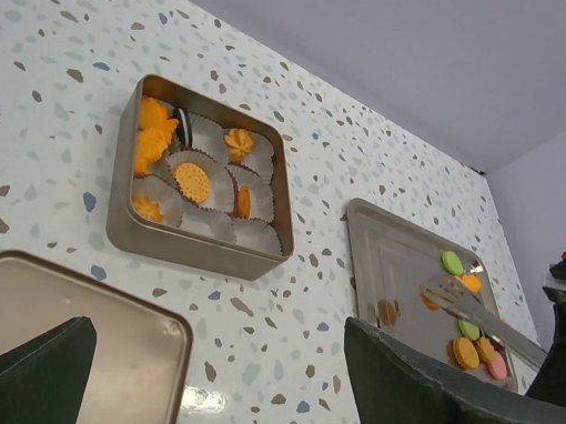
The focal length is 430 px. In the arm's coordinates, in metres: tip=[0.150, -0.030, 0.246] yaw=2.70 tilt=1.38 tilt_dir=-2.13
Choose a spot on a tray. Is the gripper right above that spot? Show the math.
Tray: at (23, 294)
Where the gripper would land: (64, 416)
Error right in the image: about -0.048 m
Error up in the image: about 0.088 m
Image right, in the arm's axes = (cos(yaw), sin(yaw)) = (cos(2.70), sin(2.70)) = (-0.904, 0.427)
Image up, in the arm's axes = (-sin(yaw), cos(yaw)) = (-0.427, -0.904)
Move = error right * image right + error up * image up = -0.048 * (-0.904, 0.427) + 0.088 * (-0.427, -0.904) = (0.006, -0.100) m
Goal = tip + move = (0.150, -0.030) + (0.006, -0.100) = (0.156, -0.130) m
Length of the move = sqrt(0.006^2 + (-0.100)^2) = 0.100 m
Lined up (within 0.02 m)? 0.100 >= 0.02, so no
